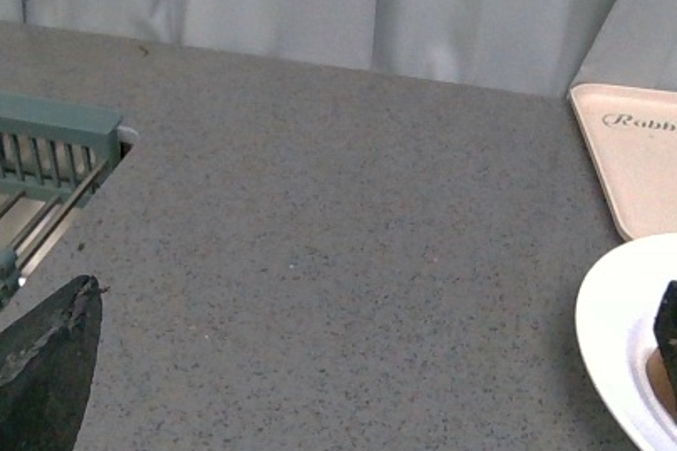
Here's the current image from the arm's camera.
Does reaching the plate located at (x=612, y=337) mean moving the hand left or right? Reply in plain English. Horizontally, the plate located at (x=612, y=337) is offset from the gripper to the right.
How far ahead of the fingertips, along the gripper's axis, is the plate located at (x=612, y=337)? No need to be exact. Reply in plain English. The approach-axis offset between the TCP and the plate located at (x=612, y=337) is 0.20 meters.
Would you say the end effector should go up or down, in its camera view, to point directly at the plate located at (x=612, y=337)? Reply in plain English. In image space, the end effector points at the plate located at (x=612, y=337) after moving down.
